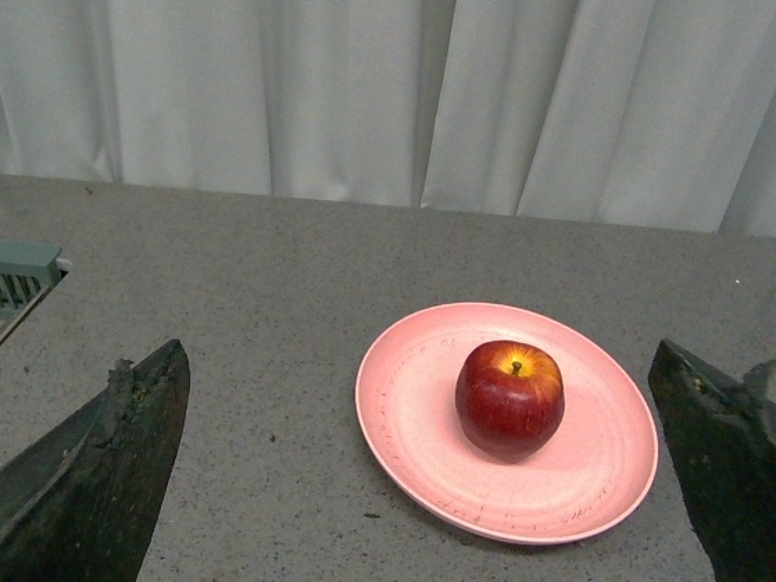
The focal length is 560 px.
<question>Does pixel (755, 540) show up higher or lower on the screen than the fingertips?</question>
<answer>Lower</answer>
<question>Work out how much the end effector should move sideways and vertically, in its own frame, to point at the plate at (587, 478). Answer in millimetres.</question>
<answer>Right: 153 mm and down: 272 mm</answer>
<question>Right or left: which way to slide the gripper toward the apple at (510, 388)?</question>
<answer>Right</answer>
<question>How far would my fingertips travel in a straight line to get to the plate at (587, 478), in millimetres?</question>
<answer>364 mm</answer>
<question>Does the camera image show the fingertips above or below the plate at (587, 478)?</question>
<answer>Above</answer>
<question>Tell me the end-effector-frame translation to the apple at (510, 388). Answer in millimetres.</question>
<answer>Right: 90 mm, down: 198 mm and forward: 202 mm</answer>
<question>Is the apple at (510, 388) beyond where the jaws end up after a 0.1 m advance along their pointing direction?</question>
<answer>Yes</answer>
